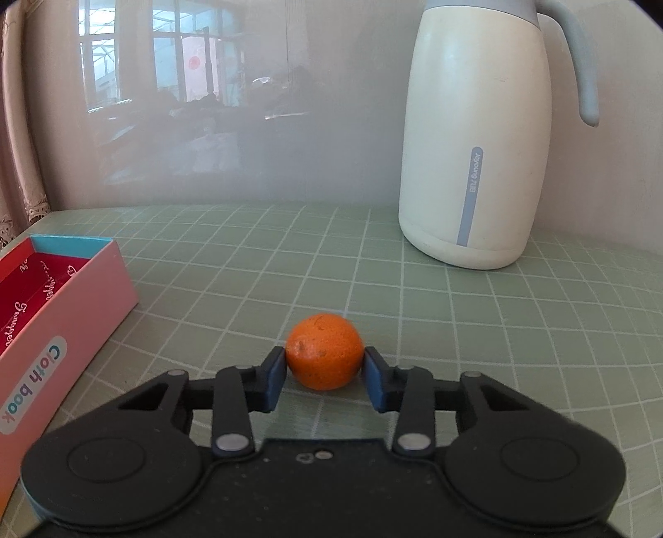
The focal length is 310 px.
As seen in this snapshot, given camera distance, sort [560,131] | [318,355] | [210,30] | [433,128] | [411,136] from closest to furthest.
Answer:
1. [318,355]
2. [433,128]
3. [411,136]
4. [560,131]
5. [210,30]

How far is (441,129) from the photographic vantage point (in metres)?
0.193

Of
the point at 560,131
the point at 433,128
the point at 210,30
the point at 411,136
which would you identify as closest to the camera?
the point at 433,128

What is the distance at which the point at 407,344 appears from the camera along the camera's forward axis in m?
0.181

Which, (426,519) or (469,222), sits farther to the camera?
(469,222)

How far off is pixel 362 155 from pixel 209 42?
0.252 metres

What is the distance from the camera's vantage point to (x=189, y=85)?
1.050 ft

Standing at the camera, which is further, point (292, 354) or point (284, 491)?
point (292, 354)

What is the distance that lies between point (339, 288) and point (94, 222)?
39.3cm

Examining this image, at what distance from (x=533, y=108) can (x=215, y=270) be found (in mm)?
287

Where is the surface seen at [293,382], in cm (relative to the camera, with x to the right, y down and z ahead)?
(-1.7, 5.5, 16.2)

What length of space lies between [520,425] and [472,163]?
18.7 centimetres

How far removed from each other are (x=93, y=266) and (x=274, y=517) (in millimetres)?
202

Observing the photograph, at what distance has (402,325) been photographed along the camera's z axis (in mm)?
195

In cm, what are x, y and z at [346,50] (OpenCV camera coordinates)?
(2.3, -25.2, 26.6)

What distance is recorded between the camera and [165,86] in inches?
12.75

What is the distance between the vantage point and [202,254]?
10.83 inches

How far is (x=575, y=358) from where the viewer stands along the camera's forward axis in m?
0.154

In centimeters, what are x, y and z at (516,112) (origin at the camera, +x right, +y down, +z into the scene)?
(13.4, -11.9, 16.1)

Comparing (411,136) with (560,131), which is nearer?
(411,136)

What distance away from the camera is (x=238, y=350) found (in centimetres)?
18.2

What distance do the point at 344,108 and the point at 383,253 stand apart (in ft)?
0.584

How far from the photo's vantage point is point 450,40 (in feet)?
0.510
